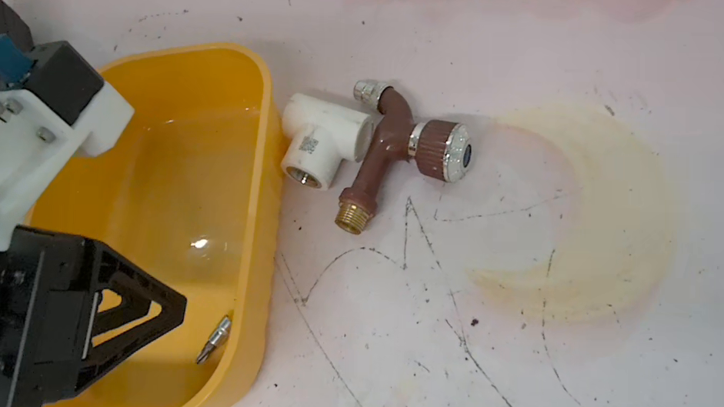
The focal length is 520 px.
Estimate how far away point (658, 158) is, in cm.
34.7
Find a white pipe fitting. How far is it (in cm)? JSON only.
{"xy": [329, 132], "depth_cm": 36.6}
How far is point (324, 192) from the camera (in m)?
0.385
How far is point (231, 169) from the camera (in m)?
0.405
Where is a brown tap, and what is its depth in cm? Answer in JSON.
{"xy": [437, 142], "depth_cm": 34.0}
